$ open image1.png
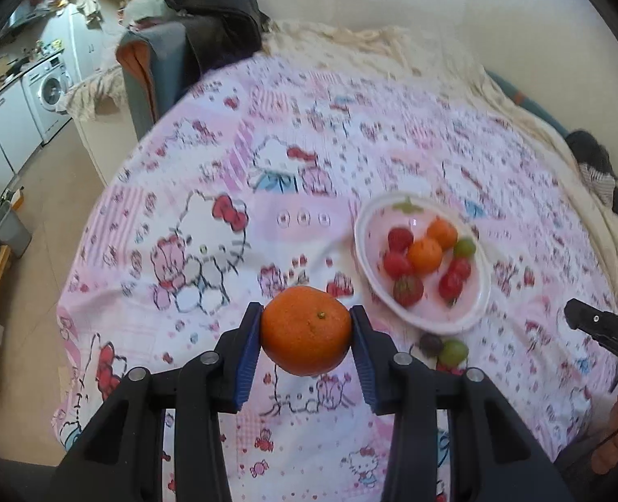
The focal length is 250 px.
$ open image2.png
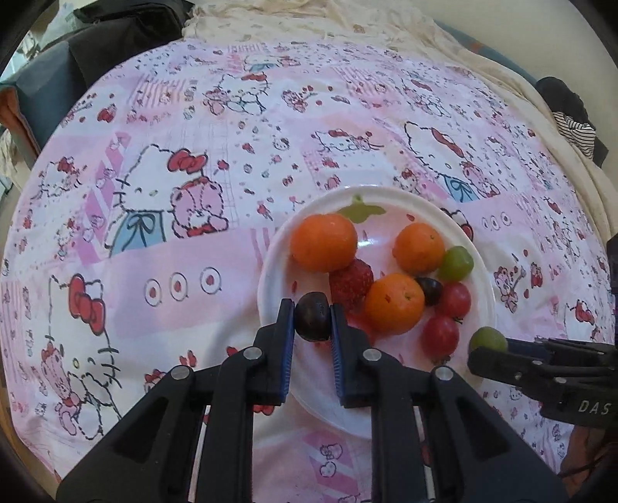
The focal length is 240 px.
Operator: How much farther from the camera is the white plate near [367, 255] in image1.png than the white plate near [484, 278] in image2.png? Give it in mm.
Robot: 95 mm
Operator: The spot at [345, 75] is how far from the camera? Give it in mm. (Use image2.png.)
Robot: 328 mm
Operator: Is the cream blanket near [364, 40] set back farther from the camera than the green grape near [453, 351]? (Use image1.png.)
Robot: yes
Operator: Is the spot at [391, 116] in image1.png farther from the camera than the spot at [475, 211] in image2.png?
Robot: yes
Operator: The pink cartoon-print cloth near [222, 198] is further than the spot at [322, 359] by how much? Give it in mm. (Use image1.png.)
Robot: 160 mm
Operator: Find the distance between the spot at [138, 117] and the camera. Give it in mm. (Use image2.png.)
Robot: 203 mm
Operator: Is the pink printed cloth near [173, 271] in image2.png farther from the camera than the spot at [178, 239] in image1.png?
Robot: no
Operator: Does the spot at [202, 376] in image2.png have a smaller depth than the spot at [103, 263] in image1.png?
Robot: yes
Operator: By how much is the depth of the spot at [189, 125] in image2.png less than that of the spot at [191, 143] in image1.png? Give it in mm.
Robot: 69 mm
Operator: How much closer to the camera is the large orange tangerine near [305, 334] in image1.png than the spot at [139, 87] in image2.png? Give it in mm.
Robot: 121 mm
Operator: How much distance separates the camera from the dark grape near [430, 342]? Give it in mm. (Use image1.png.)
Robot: 213 mm
